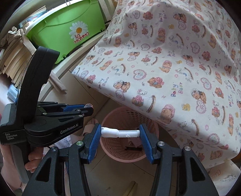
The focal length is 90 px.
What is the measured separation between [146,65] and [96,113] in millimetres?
566

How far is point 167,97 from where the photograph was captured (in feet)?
0.514

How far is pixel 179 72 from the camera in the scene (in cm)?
17.9

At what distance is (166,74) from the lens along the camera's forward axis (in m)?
0.186

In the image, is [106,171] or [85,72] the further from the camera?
[106,171]

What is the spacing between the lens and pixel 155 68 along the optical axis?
8.00 inches

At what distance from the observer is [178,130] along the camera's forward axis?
138 millimetres

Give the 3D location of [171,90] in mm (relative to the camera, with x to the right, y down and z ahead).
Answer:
(99, -14, 161)

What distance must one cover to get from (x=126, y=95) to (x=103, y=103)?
1.780ft

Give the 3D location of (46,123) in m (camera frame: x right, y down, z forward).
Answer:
(-0.081, 0.027, 0.074)

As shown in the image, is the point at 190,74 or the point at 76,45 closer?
the point at 190,74

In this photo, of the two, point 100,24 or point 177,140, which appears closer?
point 177,140

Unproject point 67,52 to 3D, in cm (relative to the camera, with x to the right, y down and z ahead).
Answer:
(-26.8, -23.6, 37.4)

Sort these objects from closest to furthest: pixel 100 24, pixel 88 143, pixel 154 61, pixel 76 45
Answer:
pixel 88 143
pixel 154 61
pixel 76 45
pixel 100 24

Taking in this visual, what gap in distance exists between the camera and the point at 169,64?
201 millimetres

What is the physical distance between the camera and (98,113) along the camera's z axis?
687mm

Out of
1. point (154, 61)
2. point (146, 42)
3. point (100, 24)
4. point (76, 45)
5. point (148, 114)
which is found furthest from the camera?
point (100, 24)

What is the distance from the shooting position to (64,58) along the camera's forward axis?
0.390 m

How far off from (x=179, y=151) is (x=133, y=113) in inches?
15.11

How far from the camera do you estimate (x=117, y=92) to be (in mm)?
194

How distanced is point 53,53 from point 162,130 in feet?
1.874

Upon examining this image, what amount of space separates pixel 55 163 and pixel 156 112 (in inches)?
6.13
